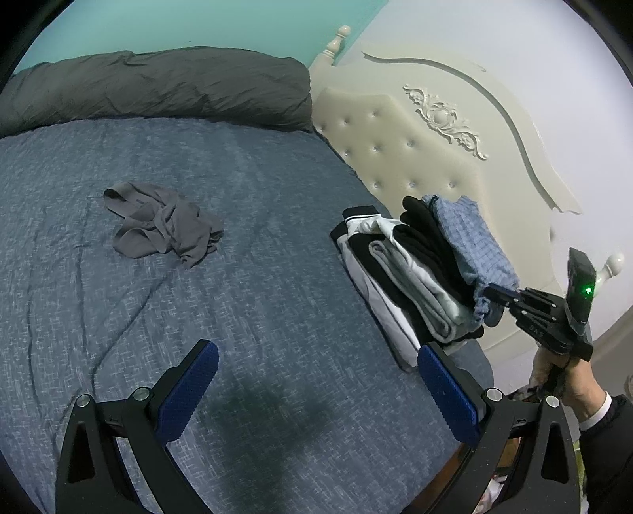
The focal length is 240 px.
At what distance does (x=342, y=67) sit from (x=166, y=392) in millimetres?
1219

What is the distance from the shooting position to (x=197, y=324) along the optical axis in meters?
0.328

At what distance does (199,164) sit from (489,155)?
809mm

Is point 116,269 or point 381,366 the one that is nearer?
point 116,269

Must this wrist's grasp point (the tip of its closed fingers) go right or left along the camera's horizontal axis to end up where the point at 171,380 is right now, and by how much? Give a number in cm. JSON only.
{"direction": "left", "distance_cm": 5.5}

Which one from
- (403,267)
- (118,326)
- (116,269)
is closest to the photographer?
(118,326)

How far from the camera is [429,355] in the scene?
100mm

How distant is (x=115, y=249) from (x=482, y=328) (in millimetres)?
750

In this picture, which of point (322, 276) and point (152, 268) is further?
point (322, 276)

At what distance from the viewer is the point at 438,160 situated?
63.9cm

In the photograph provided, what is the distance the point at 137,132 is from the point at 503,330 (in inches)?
48.68

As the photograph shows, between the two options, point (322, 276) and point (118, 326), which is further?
point (322, 276)

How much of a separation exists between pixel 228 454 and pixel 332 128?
109.0 centimetres

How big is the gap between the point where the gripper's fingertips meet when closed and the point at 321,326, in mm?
317

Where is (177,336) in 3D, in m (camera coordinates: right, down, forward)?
(-0.201, 0.096, 0.301)

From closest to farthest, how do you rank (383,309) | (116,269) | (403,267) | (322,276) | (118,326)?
(118,326)
(116,269)
(403,267)
(383,309)
(322,276)

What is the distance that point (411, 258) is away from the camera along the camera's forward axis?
0.416 meters

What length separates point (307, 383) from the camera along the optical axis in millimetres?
357

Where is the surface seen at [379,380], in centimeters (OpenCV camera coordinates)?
(11.6, 20.6, 41.2)

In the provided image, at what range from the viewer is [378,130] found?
76.3cm

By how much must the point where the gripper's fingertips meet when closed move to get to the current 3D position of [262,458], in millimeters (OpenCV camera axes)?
(-72, 218, 118)

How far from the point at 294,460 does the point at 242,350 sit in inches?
7.20

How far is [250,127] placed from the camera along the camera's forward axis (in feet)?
2.489

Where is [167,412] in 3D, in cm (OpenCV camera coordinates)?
(-5.1, 4.9, 6.2)

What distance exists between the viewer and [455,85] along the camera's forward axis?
526 mm

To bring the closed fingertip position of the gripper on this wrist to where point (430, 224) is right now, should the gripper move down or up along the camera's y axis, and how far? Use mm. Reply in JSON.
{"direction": "up", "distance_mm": 112}

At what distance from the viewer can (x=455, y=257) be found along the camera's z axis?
0.333 m
